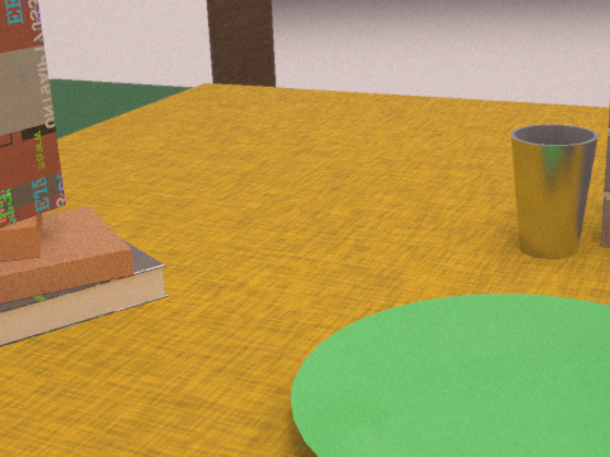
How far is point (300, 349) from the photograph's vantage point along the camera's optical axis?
2.132 feet

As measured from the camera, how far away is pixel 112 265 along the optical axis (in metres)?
0.707

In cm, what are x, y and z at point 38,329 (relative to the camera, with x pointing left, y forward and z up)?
(19.0, 68.7, -7.2)

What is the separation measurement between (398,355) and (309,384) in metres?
0.077

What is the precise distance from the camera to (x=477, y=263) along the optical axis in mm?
777

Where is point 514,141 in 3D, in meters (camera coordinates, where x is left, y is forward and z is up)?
(-0.165, 0.761, 0.069)

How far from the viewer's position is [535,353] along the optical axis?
620mm

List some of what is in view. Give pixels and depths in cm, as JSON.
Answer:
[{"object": "cup", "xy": [551, 186], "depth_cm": 75.2}, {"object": "plate", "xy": [536, 416], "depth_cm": 55.1}]

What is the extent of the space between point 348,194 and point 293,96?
0.470 metres

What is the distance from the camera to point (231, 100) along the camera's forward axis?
1392 mm

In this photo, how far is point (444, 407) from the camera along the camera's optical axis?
1.850 feet

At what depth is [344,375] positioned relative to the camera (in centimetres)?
58.4

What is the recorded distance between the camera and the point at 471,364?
611mm
